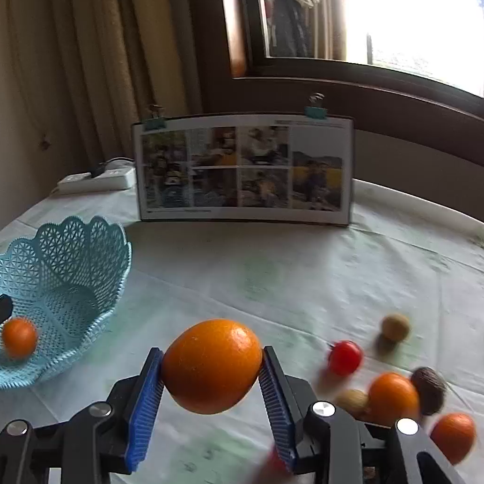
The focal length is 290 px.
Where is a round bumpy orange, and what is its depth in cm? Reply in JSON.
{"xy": [210, 366], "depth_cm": 9.9}
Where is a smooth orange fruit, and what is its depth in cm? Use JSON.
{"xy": [18, 334], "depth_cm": 21.9}
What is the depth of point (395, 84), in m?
0.499
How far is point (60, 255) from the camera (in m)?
0.319
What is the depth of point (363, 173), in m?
0.600
